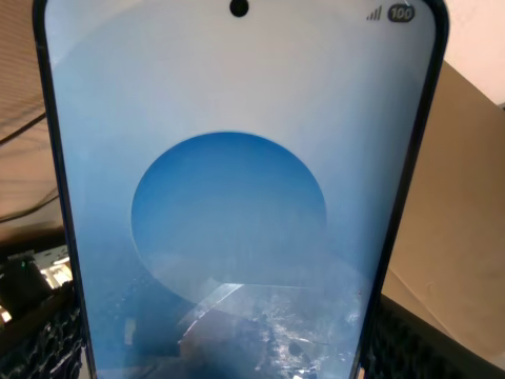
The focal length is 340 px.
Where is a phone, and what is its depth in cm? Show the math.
Pixel: (238, 106)
Endpoints: (59, 189), (407, 189)
Size in pixels = 407 - 59 = 348 px
Physical size ~ 7.5 cm
Depth = focal length * physical size / size in pixels = 340 * 7.5 / 348 = 7.3 cm
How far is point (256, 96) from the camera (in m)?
0.066
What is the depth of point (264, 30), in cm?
6.2
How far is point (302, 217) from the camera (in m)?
0.075
